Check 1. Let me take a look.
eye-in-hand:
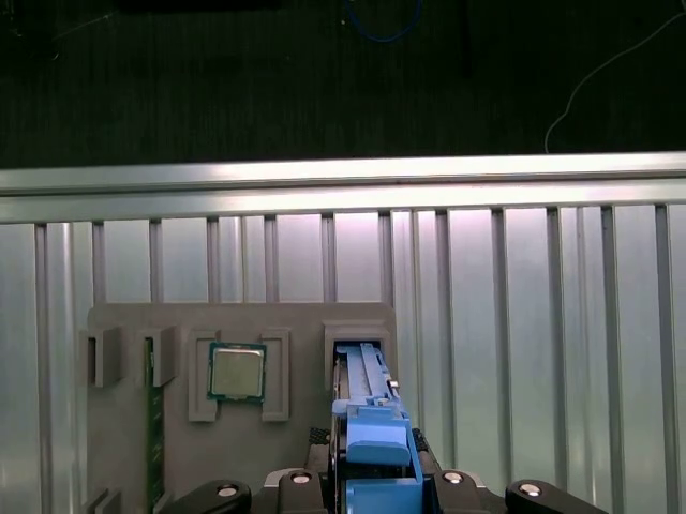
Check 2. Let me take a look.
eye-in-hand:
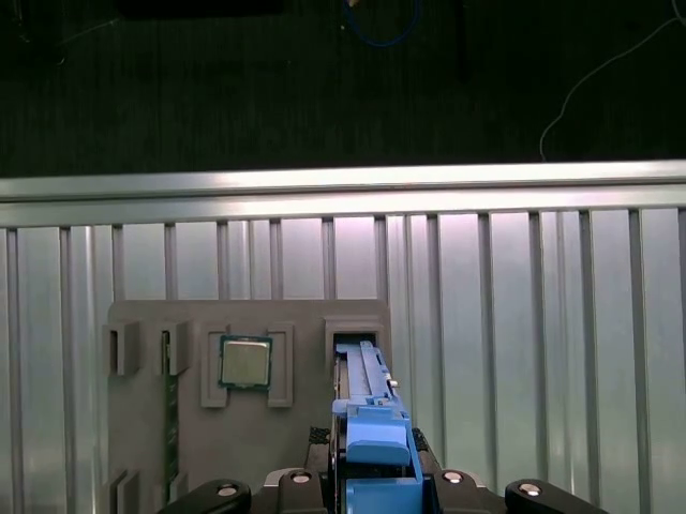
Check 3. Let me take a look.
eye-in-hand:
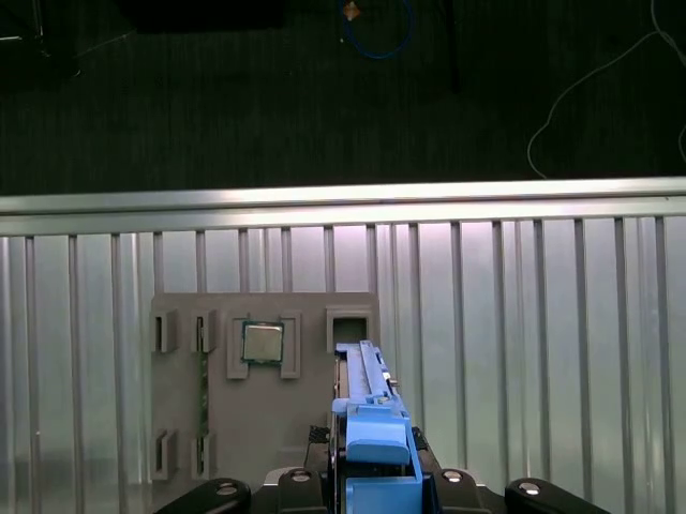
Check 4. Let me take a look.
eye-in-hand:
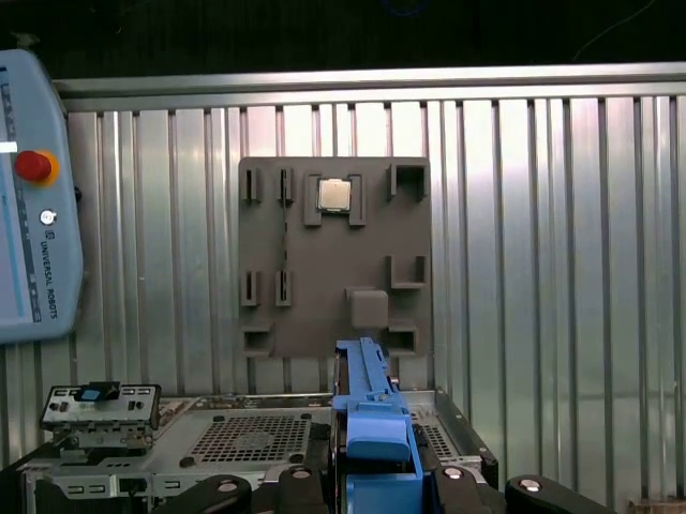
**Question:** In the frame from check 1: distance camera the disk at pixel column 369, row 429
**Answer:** Looks like 12.6 centimeters.

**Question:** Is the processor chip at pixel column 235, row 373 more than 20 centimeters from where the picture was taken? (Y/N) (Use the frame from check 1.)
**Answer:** Y.

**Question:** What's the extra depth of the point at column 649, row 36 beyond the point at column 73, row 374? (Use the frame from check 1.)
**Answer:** Roughly 86.5 centimeters farther from the camera.

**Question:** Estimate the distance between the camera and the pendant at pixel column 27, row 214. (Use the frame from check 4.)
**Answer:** I'd estimate 42.7 centimeters.

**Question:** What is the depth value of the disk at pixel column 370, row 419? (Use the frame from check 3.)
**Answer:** 13.3 centimeters.

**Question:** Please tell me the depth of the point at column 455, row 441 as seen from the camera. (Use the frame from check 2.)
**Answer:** 32.0 centimeters.

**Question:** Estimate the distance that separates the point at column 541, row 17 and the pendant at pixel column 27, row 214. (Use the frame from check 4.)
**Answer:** Estimated: 145.8 centimeters.

